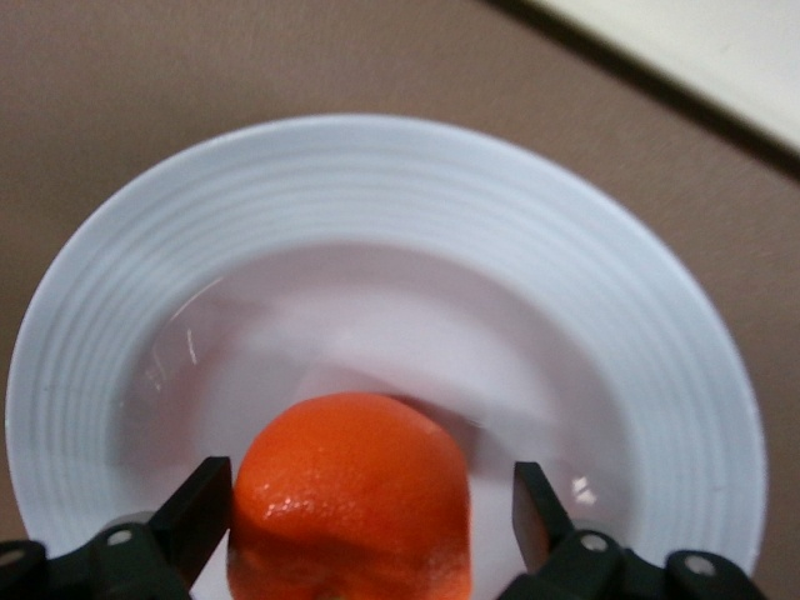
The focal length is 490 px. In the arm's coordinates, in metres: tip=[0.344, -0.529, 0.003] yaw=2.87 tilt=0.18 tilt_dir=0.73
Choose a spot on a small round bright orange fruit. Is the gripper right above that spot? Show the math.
Small round bright orange fruit: pixel (351, 490)
Going straight down, the gripper lands at: (375, 481)
Gap right in the image ≈ 0.003 m
Gap up in the image ≈ 0.029 m
Image right, in the arm's axes = (cos(yaw), sin(yaw)) = (cos(2.87), sin(2.87)) = (-0.963, 0.268)
Image up, in the arm's axes = (-sin(yaw), cos(yaw)) = (-0.268, -0.963)
Move = gap right × image right + gap up × image up = 0.003 × (-0.963, 0.268) + 0.029 × (-0.268, -0.963) = (-0.011, -0.027) m
Target = tip + move = (0.344, -0.529) + (-0.011, -0.027) = (0.333, -0.556) m
Length of the move = √((-0.011)² + (-0.027)²) = 0.029 m
Lined up (within 0.02 m)? 0.029 ≥ 0.02, so no
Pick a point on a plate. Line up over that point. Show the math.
Plate: pixel (295, 259)
Going straight down, the gripper lands at: (375, 481)
Gap right in the image ≈ -0.020 m
Gap up in the image ≈ 0.079 m
Image right, in the arm's axes = (cos(yaw), sin(yaw)) = (cos(2.87), sin(2.87)) = (-0.963, 0.268)
Image up, in the arm's axes = (-sin(yaw), cos(yaw)) = (-0.268, -0.963)
Move = gap right × image right + gap up × image up = -0.020 × (-0.963, 0.268) + 0.079 × (-0.268, -0.963) = (-0.002, -0.081) m
Target = tip + move = (0.344, -0.529) + (-0.002, -0.081) = (0.342, -0.610) m
Length of the move = √((-0.002)² + (-0.081)²) = 0.081 m
Already lined up (within 0.02 m)? 0.081 ≥ 0.02, so no
